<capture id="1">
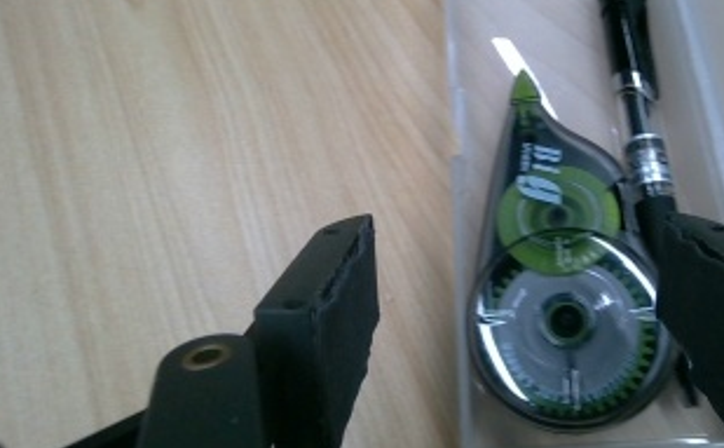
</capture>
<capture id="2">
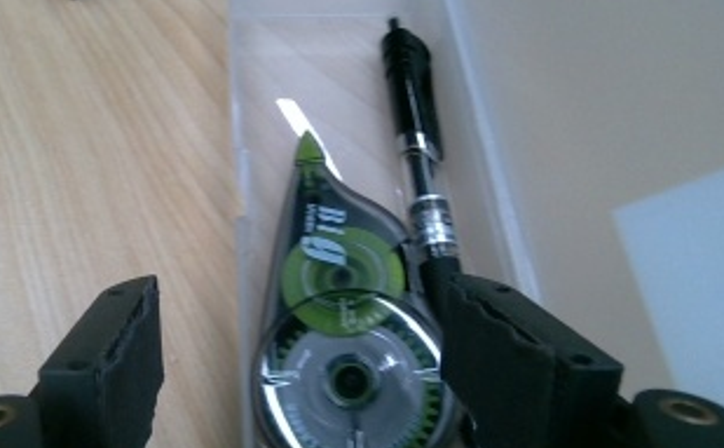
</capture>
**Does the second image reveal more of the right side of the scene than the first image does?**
Yes

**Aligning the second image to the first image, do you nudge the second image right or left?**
Right

